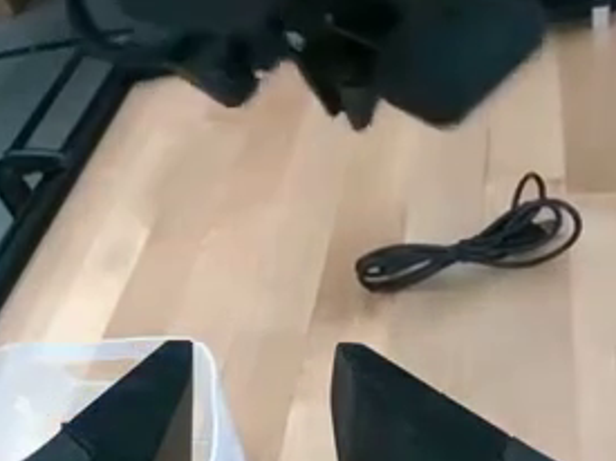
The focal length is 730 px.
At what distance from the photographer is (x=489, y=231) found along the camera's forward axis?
46.2 centimetres

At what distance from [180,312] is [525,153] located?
26.2 centimetres

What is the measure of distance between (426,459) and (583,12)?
24.14 inches

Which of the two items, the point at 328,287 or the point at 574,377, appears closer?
the point at 574,377

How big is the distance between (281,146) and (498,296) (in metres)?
0.244

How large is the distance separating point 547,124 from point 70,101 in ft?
9.580

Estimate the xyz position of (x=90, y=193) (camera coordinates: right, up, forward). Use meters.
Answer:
(-0.198, 0.034, 0.639)

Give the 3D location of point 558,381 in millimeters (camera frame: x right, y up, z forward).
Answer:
(125, -77, 389)

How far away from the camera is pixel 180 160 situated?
0.641 meters

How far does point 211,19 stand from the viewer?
234 millimetres

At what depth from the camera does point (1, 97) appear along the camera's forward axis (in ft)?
11.139

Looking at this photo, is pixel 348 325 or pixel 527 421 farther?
pixel 348 325

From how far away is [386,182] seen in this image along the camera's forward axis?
0.541 m

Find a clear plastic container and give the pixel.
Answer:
[43, 435]

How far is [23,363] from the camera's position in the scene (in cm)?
39.7

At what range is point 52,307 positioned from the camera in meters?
0.533

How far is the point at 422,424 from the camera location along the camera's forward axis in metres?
0.079

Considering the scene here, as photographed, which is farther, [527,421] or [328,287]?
[328,287]
